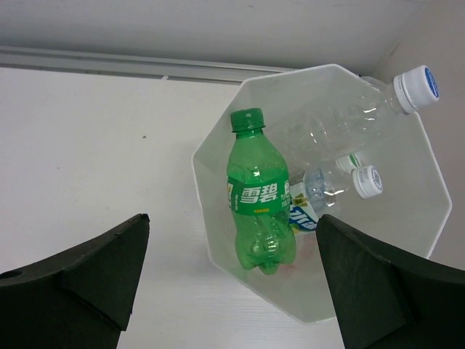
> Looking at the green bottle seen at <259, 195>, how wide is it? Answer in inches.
~2.2 inches.
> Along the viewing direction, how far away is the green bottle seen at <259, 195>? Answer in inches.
~10.0 inches.
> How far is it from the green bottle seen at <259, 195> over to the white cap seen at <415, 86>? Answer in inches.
~5.7 inches.
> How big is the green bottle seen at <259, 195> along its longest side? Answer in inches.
~5.9 inches.
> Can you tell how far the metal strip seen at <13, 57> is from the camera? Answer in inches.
~22.3 inches.
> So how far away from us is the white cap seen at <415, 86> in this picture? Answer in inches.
~8.0 inches.
